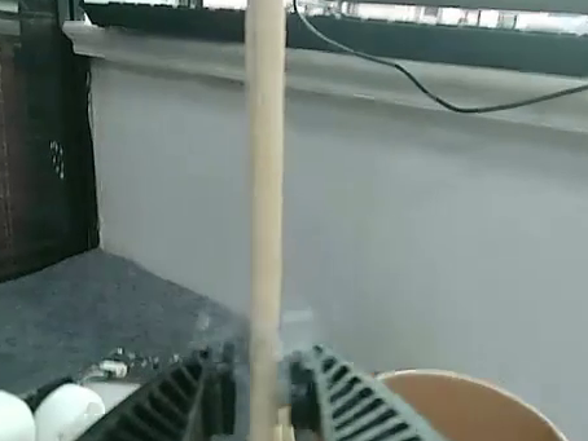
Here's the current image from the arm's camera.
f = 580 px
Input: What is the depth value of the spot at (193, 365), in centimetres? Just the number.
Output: 11.3
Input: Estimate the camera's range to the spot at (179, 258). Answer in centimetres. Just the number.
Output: 63.2
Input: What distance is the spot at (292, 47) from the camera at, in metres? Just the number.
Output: 0.452
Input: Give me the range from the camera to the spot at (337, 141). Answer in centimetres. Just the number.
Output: 47.1
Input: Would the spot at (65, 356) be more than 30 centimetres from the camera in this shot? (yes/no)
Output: Yes
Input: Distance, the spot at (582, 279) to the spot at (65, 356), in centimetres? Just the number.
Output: 41.4
